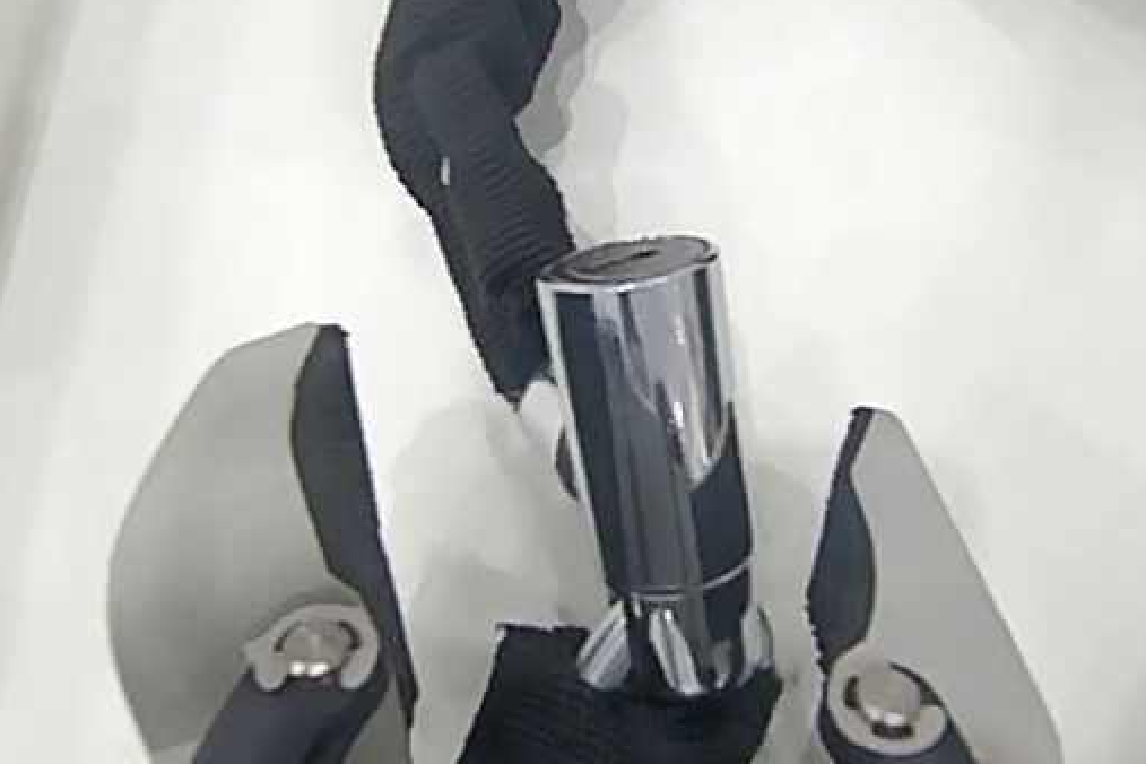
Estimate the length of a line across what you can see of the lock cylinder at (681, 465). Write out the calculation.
Real span ≈ 1.8 cm
Edge pixels: (570, 477), (743, 459)
Span in the image = √((743 − 570)² + (477 − 459)²) = 174 px
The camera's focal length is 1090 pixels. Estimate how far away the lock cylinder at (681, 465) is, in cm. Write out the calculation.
Depth = focal length × real span / span in the image = 1090 × 1.8 / 174 = 11.3 cm
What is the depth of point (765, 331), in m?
0.149
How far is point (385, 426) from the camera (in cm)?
15.3
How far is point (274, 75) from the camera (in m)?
0.169
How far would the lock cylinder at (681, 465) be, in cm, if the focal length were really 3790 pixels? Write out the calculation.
Depth = focal length × real span / span in the image = 3790 × 1.8 / 174 = 39.2 cm
